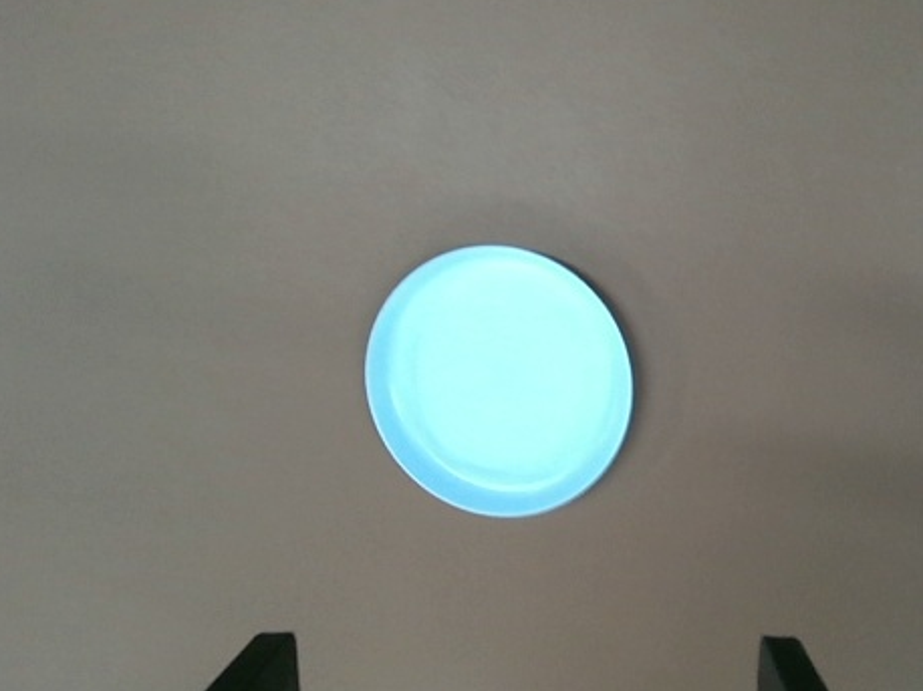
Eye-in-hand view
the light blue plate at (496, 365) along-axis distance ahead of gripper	379 mm
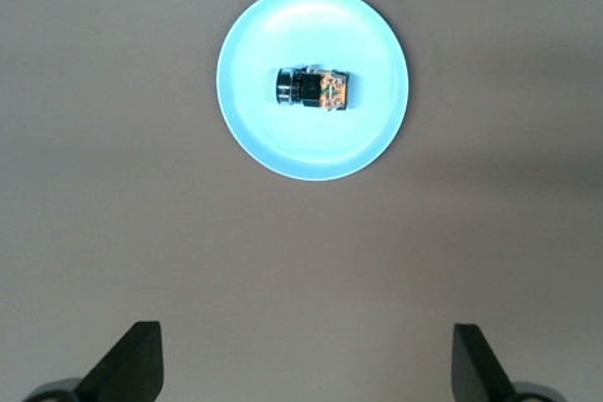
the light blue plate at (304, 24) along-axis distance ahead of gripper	319 mm
